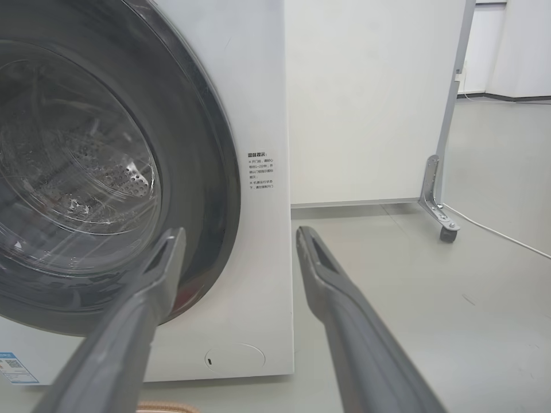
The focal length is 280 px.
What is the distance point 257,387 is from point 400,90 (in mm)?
938

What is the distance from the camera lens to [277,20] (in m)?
0.294

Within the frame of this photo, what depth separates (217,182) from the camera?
314 millimetres

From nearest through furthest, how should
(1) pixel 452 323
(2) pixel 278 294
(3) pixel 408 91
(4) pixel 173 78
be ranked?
1. (4) pixel 173 78
2. (2) pixel 278 294
3. (1) pixel 452 323
4. (3) pixel 408 91

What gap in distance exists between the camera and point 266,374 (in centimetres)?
55.3

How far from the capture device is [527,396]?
0.533 meters

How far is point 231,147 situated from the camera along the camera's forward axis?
0.979 feet

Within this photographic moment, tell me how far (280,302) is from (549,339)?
65.3 centimetres

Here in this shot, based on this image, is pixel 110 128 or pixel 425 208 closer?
pixel 110 128

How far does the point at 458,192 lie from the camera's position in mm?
1359

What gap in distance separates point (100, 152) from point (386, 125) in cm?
89.4

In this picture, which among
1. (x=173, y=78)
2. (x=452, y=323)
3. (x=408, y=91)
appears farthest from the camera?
(x=408, y=91)

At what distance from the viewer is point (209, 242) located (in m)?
0.346

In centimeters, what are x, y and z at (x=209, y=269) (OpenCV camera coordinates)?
(-8.7, 8.2, 36.1)

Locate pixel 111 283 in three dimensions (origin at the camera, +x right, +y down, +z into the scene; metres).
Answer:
(-0.238, 0.110, 0.381)

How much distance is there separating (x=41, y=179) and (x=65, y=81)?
15.7 centimetres

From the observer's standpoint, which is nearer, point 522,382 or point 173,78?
point 173,78

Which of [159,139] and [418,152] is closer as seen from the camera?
[159,139]

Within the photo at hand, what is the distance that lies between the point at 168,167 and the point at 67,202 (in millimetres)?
202

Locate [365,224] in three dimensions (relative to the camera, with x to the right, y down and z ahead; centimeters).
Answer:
(35.9, 7.4, 117.0)

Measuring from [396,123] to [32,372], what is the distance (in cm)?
118.4

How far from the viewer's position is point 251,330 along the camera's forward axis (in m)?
0.487

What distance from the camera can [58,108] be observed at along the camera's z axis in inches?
13.07
